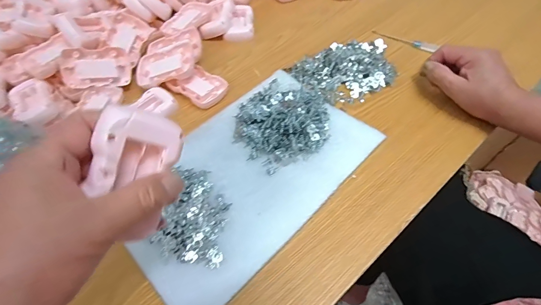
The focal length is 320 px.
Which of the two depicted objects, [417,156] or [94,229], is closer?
[94,229]

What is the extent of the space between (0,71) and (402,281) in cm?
67.2

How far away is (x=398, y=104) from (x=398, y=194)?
14.9 centimetres

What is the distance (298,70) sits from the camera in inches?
19.02

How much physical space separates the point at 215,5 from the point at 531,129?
0.508 metres

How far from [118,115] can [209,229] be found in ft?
0.594

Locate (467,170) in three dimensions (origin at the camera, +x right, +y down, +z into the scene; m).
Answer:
(0.457, 0.041, 0.734)

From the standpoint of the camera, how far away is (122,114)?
19.0 cm

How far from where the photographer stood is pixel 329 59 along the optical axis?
0.484 m

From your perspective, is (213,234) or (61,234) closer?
(61,234)

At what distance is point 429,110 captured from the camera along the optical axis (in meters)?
0.443

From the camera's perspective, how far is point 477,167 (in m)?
1.183

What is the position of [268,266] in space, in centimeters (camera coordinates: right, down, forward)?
(-0.2, 11.5, 32.0)

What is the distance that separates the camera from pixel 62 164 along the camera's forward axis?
0.176 meters

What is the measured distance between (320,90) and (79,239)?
1.232 ft

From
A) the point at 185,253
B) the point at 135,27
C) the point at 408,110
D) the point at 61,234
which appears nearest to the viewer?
the point at 61,234

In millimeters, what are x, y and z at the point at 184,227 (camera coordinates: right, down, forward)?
(-92, 79, 337)

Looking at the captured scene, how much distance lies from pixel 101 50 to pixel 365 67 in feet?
1.253

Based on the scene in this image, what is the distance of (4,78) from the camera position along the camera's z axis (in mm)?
469

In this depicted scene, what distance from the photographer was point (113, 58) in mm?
460

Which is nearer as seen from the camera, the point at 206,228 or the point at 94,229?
the point at 94,229

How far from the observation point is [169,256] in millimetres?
320

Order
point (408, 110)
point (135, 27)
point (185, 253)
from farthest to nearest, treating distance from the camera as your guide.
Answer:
1. point (135, 27)
2. point (408, 110)
3. point (185, 253)
